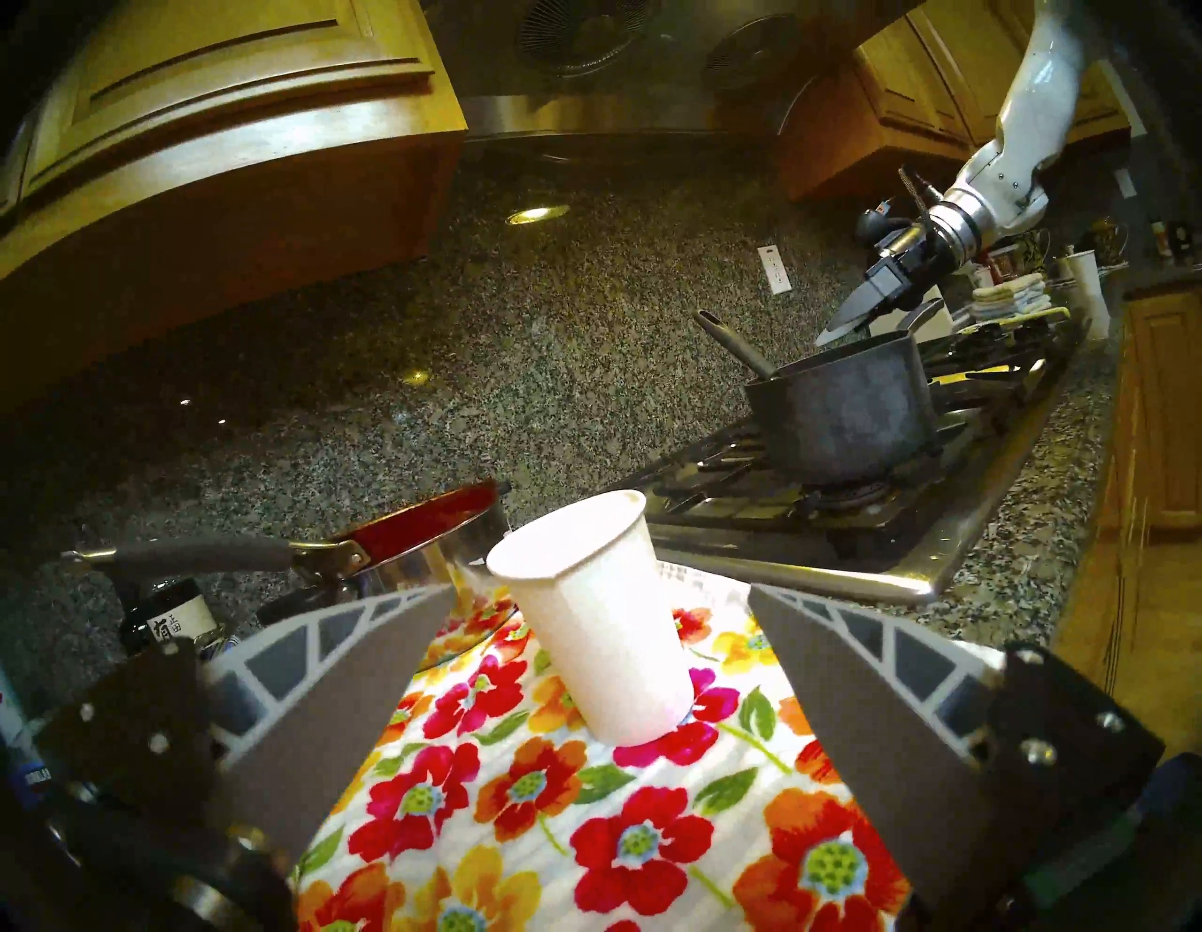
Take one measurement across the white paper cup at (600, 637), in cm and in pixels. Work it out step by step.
True span ≈ 12.7 cm
Edges: (558, 509), (636, 744)
Apparent span = √((636 − 558)² + (744 − 509)²) = 248 px
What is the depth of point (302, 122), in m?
0.34
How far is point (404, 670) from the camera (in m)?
0.09
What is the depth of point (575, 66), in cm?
62.8
